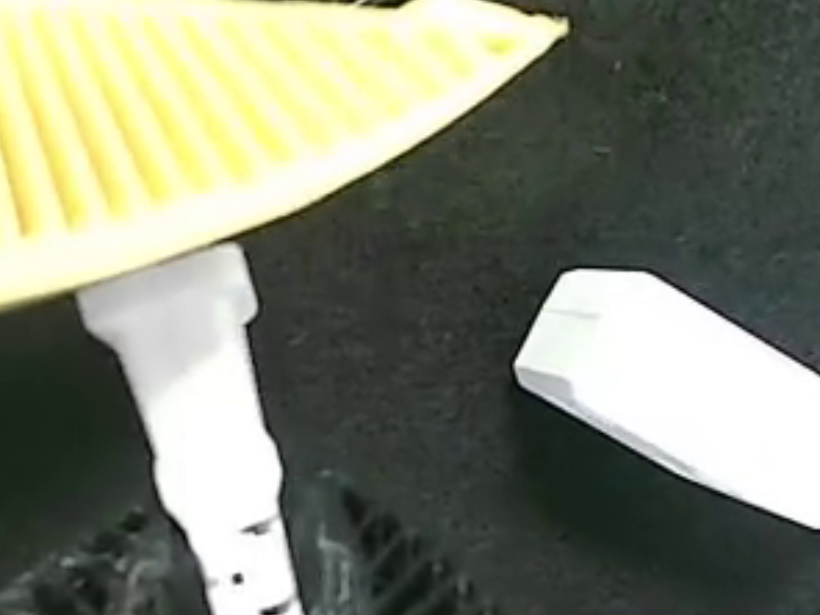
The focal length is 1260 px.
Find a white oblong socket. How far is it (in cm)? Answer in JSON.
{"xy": [696, 403], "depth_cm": 17.6}
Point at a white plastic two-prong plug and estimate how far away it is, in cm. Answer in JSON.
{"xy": [206, 403], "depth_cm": 11.3}
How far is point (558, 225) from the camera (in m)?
0.204
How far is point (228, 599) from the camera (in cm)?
11.9
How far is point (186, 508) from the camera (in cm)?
11.6
